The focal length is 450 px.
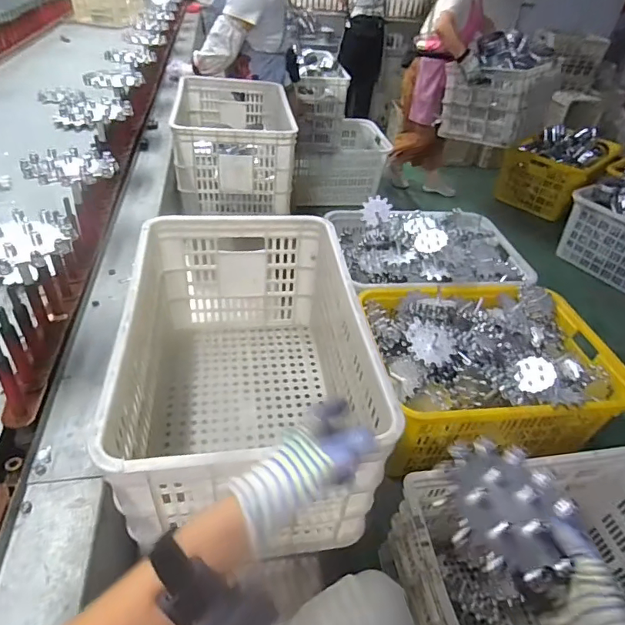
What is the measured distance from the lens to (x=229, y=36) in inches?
65.18

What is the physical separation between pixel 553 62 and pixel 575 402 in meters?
1.669

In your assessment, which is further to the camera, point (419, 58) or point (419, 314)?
point (419, 58)

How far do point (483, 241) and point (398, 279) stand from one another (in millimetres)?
485

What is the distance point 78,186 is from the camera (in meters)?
0.827

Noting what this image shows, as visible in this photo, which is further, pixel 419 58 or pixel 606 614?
pixel 419 58

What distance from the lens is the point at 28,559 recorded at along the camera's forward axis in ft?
1.559

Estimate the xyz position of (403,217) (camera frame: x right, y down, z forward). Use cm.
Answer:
(37.6, -39.1, 184.7)

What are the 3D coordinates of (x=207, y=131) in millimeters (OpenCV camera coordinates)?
(-278, -479, 1186)

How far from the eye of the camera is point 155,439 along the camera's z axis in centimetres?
78.6

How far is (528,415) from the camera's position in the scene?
124.5 cm

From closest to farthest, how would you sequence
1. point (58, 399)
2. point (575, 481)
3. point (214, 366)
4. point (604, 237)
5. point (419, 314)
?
point (58, 399) → point (214, 366) → point (575, 481) → point (419, 314) → point (604, 237)

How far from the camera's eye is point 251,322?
3.317 ft

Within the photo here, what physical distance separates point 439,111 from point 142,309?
218.7cm

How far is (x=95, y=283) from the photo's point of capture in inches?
32.60

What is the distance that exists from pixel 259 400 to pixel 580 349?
112.6cm

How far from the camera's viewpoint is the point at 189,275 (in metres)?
0.919

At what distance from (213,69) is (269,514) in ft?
5.946

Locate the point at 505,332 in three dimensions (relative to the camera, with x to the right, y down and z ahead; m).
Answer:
(0.591, 0.062, 1.374)

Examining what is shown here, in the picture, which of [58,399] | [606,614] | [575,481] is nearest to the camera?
[606,614]

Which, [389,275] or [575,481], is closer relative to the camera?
[575,481]

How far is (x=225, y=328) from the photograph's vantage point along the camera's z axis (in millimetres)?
1007

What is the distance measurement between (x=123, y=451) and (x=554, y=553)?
1.611 ft
